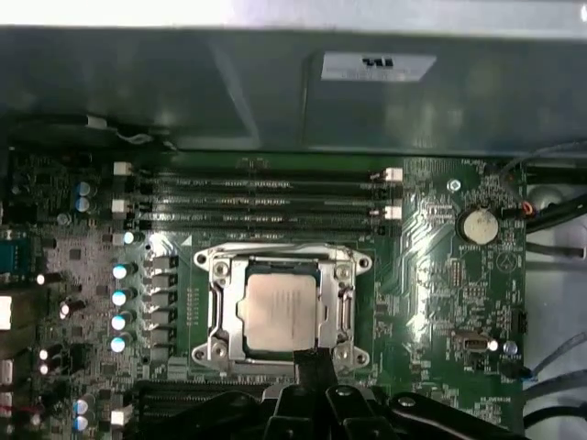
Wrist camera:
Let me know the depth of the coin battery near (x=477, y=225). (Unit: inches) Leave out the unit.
8.1
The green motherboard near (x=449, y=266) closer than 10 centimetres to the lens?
no
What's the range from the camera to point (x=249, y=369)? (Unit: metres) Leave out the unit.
0.209
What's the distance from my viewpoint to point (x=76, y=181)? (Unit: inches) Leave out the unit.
8.4
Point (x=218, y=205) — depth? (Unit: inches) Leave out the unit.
8.3
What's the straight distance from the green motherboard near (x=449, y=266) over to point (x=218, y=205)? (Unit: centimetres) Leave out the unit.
13.9
